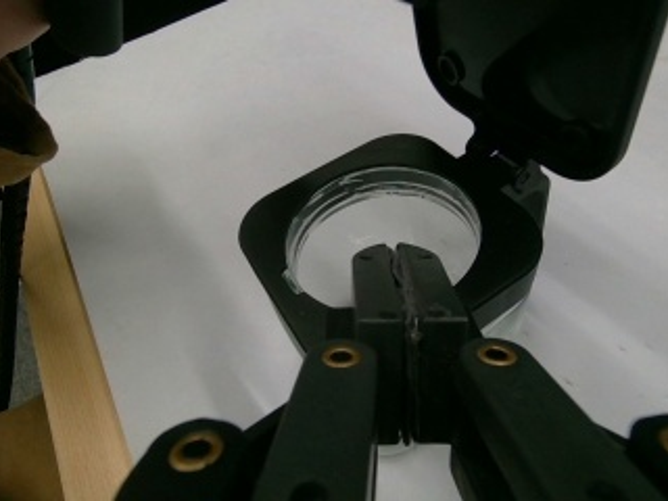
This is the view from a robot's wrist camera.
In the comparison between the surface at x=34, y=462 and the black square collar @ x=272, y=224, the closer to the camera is the black square collar @ x=272, y=224.
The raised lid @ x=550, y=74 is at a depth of 118 millimetres.
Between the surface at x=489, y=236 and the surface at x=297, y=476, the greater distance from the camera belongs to the surface at x=489, y=236.
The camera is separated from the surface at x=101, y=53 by 175 millimetres.
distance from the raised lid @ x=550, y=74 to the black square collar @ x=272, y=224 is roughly 92 millimetres
